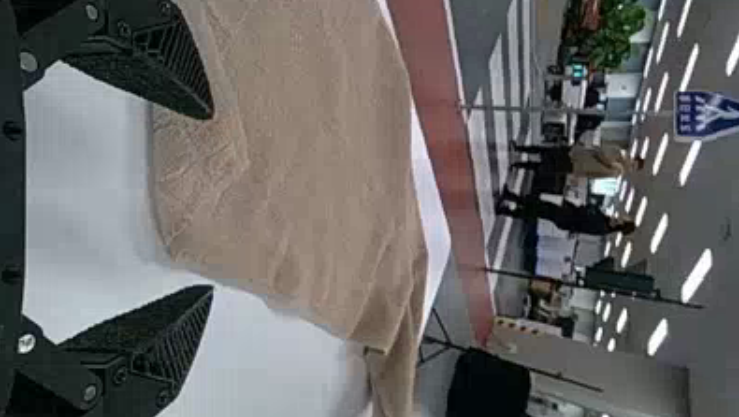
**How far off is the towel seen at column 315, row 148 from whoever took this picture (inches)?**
Looks like 15.7 in.

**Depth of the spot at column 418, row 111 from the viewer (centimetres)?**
Roughly 274.9 cm.

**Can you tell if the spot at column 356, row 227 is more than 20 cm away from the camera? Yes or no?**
yes

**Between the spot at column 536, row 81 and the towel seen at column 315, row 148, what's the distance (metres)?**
7.975 m

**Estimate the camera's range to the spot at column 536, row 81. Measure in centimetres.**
Maybe 738.6 cm.

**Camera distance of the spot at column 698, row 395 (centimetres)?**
Close to 519.1 cm.

